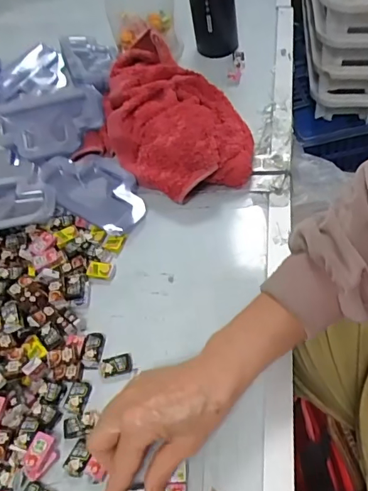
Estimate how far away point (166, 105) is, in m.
0.53
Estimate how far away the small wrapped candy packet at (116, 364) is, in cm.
41.4
